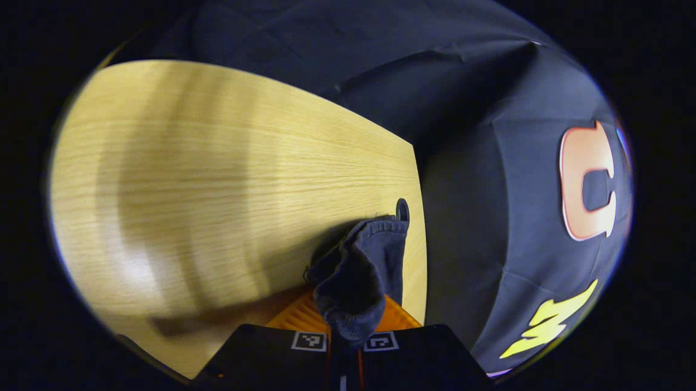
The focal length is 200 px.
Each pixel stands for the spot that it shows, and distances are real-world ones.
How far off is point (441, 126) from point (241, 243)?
0.43m

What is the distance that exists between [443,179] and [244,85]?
0.39m

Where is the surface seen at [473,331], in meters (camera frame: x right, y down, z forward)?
(0.327, 0.395, 0.305)

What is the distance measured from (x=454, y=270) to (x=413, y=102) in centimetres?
44.6

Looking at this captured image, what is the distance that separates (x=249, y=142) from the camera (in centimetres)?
10.6

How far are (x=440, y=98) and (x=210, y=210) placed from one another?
0.47 meters

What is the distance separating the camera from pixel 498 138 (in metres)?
0.28

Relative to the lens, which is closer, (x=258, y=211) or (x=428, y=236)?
(x=258, y=211)

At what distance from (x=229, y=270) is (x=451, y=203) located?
392 millimetres

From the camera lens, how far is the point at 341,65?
369 millimetres

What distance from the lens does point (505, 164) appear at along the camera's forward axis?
279 mm

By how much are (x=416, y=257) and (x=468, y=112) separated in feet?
1.16

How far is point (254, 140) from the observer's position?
0.358 ft

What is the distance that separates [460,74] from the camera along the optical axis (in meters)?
0.31

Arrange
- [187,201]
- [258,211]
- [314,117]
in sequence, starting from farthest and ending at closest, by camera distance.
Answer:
[314,117] > [258,211] > [187,201]

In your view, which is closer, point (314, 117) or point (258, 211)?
point (258, 211)

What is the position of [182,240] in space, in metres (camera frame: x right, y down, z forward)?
(-0.081, 0.024, 0.068)

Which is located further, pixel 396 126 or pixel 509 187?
pixel 396 126

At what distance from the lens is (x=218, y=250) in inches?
3.06

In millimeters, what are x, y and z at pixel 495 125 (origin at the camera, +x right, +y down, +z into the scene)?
(291, -163, 283)

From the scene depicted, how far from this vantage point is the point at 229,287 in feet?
0.25

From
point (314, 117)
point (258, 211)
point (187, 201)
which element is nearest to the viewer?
point (187, 201)

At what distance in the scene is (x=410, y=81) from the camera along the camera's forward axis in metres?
0.38
